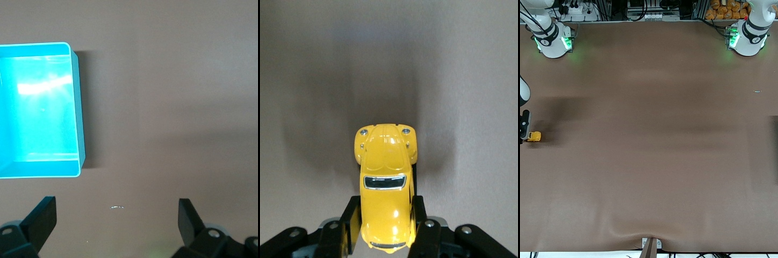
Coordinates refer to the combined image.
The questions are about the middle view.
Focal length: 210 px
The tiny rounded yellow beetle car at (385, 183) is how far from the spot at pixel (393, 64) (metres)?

0.088 m

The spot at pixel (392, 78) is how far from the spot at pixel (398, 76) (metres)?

0.005 m

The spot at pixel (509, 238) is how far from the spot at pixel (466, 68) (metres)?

0.147 m

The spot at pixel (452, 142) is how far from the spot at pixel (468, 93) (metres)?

0.040 m

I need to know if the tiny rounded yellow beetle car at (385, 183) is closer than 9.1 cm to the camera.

No

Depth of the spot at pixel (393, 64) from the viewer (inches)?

6.2 in

